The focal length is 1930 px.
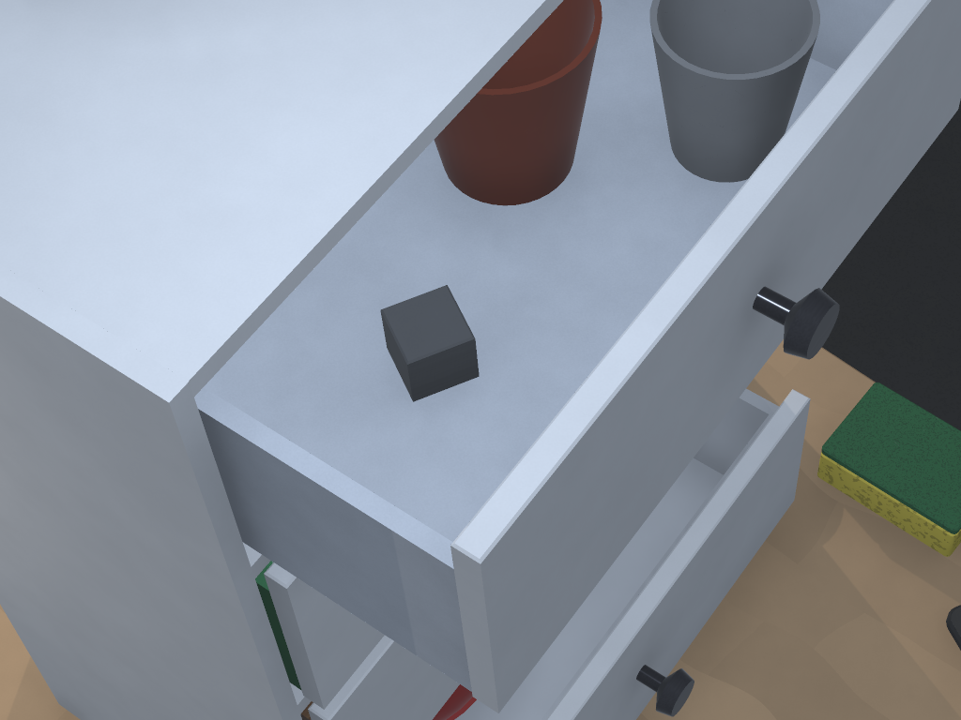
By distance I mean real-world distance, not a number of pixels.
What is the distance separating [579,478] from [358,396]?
16.2 cm

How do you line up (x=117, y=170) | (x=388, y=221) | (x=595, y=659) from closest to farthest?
1. (x=117, y=170)
2. (x=388, y=221)
3. (x=595, y=659)

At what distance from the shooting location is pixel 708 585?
3.690ft

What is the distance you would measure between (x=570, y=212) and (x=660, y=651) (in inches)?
14.03

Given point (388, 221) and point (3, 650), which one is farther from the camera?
point (3, 650)

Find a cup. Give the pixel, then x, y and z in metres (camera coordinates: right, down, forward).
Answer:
[730,107], at (0.103, -0.104, 0.791)

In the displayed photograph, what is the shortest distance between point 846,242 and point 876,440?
42.1cm

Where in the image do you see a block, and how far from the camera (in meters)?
[430,342], 0.770 meters

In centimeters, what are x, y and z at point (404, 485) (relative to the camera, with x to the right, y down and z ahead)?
(-3.1, 5.0, 76.8)

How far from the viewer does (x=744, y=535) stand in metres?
1.143

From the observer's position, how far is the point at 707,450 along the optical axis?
1214mm

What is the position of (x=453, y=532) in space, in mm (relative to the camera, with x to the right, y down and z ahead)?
(-10, 68, 755)

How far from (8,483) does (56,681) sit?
0.307 metres

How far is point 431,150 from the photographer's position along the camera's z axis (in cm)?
86.4

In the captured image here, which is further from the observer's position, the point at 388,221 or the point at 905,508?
the point at 905,508

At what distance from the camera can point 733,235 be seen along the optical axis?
2.229 ft

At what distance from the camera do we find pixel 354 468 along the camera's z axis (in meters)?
0.774

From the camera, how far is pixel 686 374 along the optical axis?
0.705 m

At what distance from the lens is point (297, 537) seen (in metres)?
0.715
